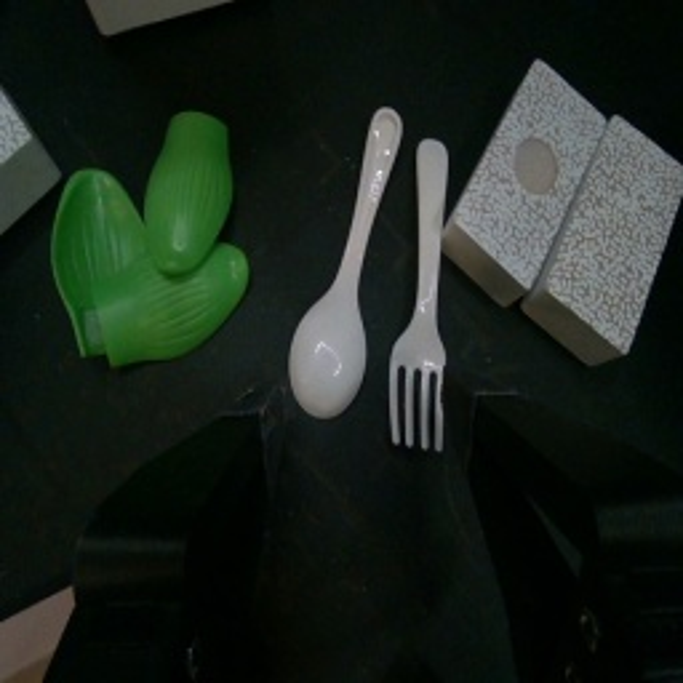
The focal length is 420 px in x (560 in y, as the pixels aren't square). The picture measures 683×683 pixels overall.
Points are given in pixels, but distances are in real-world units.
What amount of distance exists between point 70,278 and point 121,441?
0.05 m

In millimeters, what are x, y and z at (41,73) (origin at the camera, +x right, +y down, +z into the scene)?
(-137, -93, 190)

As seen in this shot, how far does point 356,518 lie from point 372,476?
0.044 ft

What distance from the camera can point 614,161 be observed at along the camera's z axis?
171 mm

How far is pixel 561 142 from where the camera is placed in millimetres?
171

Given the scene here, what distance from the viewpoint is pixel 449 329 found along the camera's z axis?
17.5 cm

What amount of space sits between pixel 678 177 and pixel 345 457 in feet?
0.53

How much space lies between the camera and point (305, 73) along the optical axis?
0.20 m

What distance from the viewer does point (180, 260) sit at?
15.9 cm

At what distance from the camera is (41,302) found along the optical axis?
16.9cm

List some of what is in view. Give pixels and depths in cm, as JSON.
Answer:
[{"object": "white spoon", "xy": [342, 316], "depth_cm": 16.7}]

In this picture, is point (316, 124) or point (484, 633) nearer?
point (484, 633)

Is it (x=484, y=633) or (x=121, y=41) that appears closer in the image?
(x=484, y=633)

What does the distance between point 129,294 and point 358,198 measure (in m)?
0.10

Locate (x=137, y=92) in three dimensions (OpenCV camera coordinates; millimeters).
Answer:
(-93, -86, 190)

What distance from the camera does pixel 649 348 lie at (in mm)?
177

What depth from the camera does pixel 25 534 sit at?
152mm
